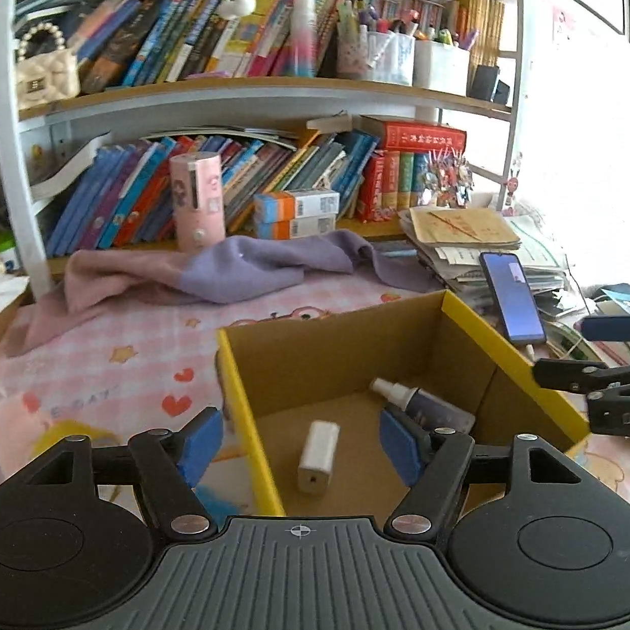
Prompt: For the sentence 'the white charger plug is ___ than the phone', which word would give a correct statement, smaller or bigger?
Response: smaller

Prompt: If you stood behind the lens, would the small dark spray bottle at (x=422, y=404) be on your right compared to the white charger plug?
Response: yes

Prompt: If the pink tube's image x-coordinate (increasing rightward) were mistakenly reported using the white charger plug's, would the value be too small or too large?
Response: too large

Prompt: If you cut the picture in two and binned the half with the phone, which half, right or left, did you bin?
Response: right

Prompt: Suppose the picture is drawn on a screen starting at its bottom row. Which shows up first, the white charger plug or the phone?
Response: the white charger plug

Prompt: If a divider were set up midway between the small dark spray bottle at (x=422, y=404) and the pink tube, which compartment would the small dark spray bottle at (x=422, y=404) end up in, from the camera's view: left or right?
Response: right

